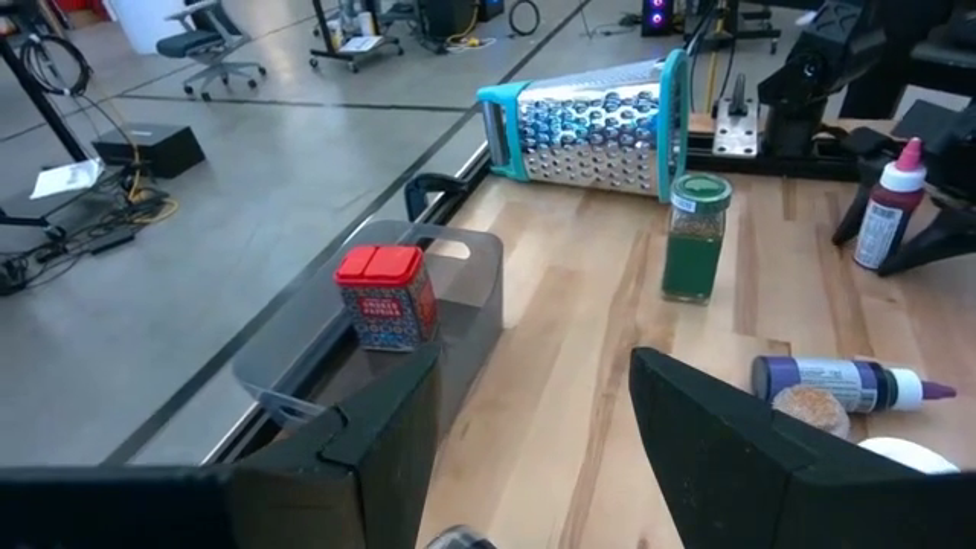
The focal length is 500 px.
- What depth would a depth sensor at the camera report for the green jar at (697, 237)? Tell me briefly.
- About 39.5 cm.
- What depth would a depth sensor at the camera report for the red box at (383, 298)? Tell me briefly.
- About 39.3 cm.
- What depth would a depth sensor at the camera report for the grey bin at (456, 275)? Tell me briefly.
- About 45.8 cm.
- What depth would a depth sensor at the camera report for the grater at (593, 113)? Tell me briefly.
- About 52.8 cm.
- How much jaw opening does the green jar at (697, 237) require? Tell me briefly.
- Looks like 4.1 cm.
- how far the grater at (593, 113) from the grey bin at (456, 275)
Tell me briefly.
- About 23.4 cm apart.
